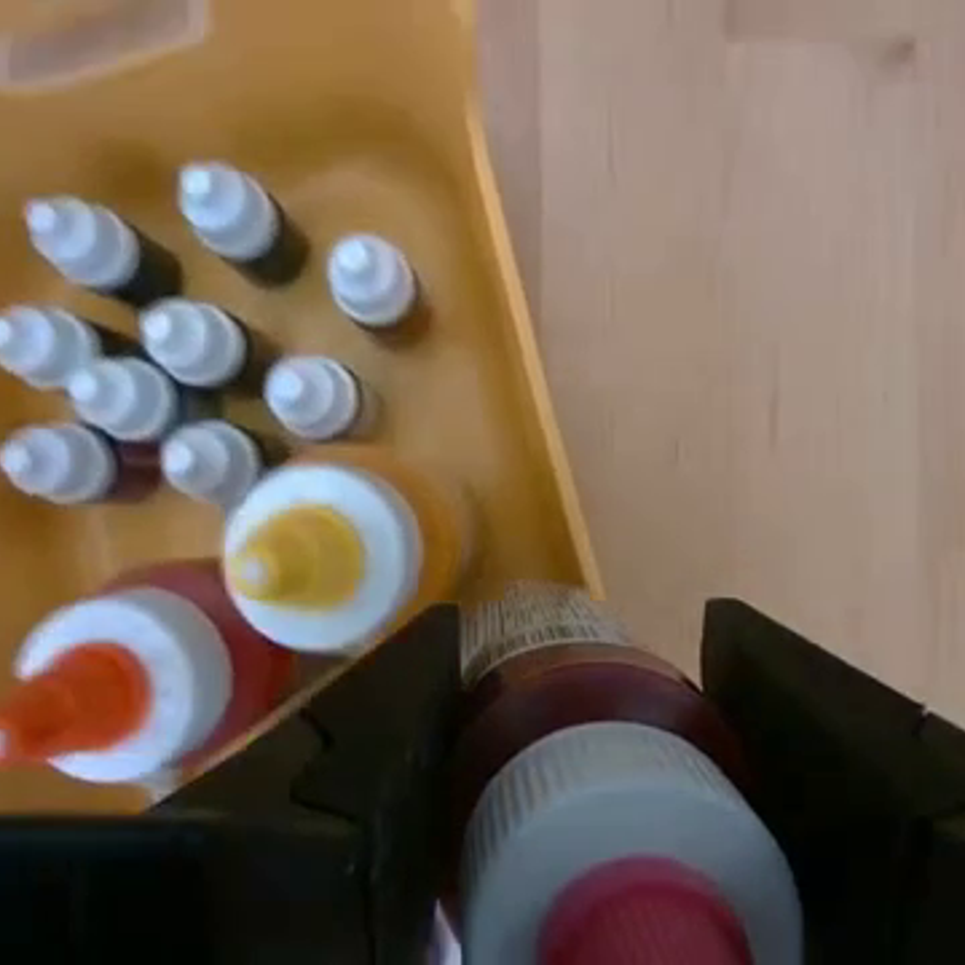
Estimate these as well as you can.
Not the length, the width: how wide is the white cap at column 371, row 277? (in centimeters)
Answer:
approximately 2 cm
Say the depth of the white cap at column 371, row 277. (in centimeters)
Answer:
approximately 19 cm
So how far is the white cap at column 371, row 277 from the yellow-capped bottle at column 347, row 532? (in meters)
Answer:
approximately 0.08 m
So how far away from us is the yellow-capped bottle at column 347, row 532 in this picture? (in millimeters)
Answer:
approximately 129 mm
